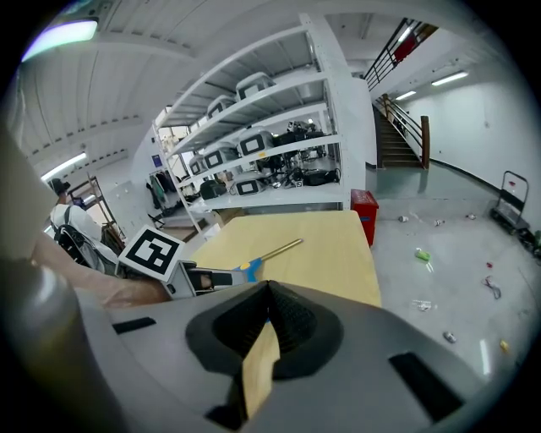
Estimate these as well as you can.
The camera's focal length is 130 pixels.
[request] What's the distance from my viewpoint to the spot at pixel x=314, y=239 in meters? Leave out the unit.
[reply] 0.367
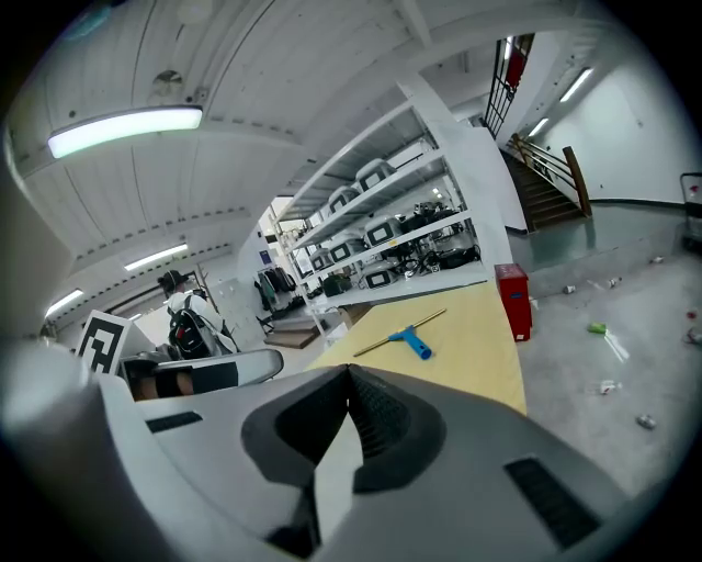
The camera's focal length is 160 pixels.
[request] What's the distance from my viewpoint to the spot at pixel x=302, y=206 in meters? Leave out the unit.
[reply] 1.881
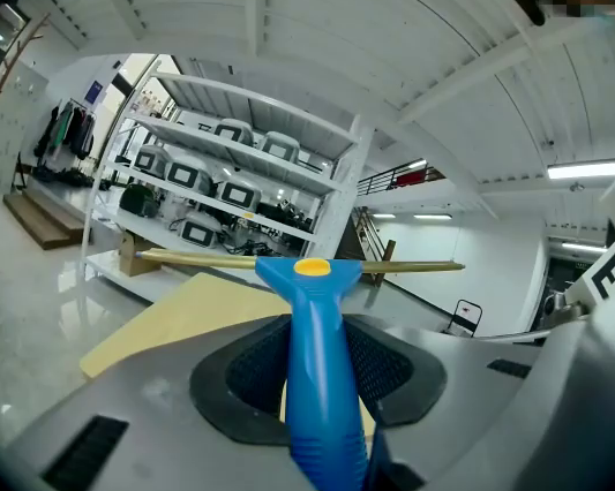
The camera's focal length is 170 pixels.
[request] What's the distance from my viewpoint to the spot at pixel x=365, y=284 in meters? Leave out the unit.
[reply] 4.388
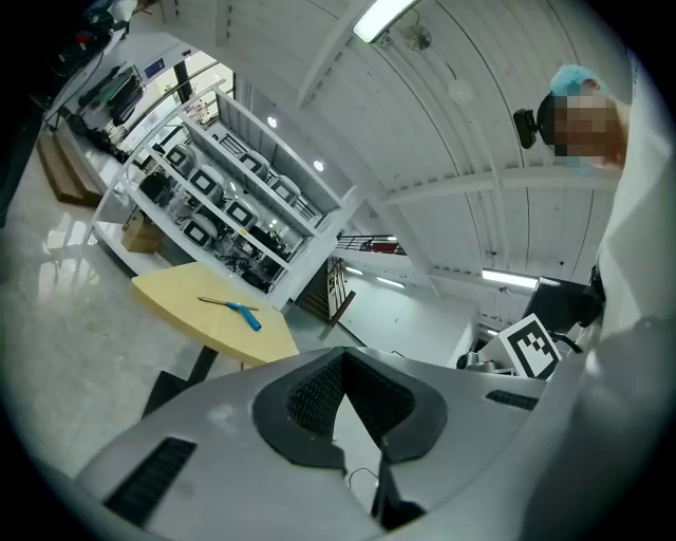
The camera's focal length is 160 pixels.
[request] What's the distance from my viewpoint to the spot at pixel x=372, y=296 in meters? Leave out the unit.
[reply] 5.944
